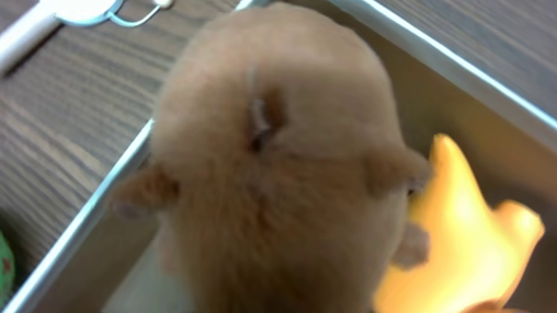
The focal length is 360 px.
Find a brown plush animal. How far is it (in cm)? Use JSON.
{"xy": [281, 173], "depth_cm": 7.2}
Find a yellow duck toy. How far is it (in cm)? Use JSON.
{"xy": [442, 299], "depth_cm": 14.3}
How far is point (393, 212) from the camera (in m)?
0.077
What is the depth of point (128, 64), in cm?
22.2
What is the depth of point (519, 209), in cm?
15.5
